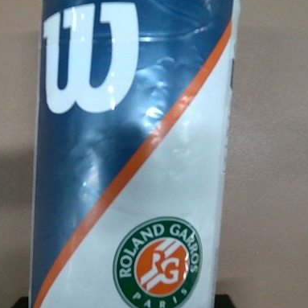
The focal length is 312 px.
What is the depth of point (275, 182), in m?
0.16
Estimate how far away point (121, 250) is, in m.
0.10
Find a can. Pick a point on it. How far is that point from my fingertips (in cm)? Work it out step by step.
Where the fingertips would meet: pixel (125, 301), depth ≈ 16.4 cm
Can: pixel (129, 155), depth ≈ 9.4 cm
Forward = object depth - fingertip depth = 9.4 - 16.4 = -7.0 cm
Right of the fingertips ≈ 0.6 cm
Down from the fingertips ≈ -7.0 cm
Total distance = √(forward² + right² + down²) = √((-7.0)² + 0.6² + (-7.0)²) = 9.9 cm
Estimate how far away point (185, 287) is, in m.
0.10
